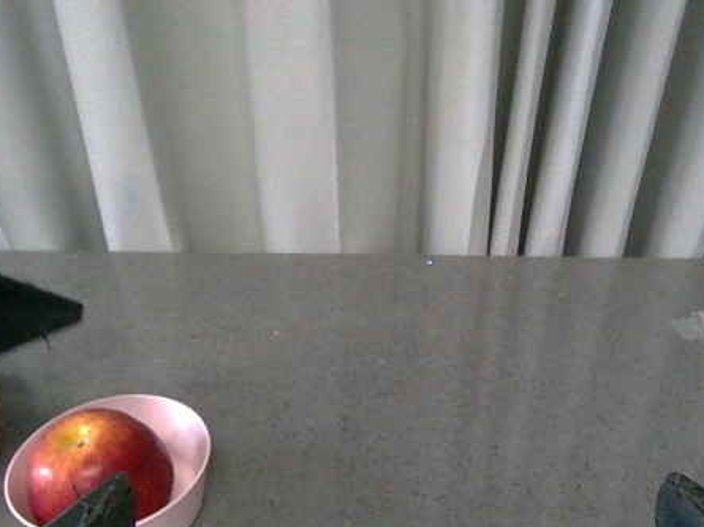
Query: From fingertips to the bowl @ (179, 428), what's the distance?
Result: around 35.2 centimeters
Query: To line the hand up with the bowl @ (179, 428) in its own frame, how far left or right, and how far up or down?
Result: 12.1 centimeters left and 19.2 centimeters down
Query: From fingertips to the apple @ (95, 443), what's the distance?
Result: around 29.4 centimeters
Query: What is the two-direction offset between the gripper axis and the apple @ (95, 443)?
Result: 14.8 centimeters left and 15.3 centimeters down
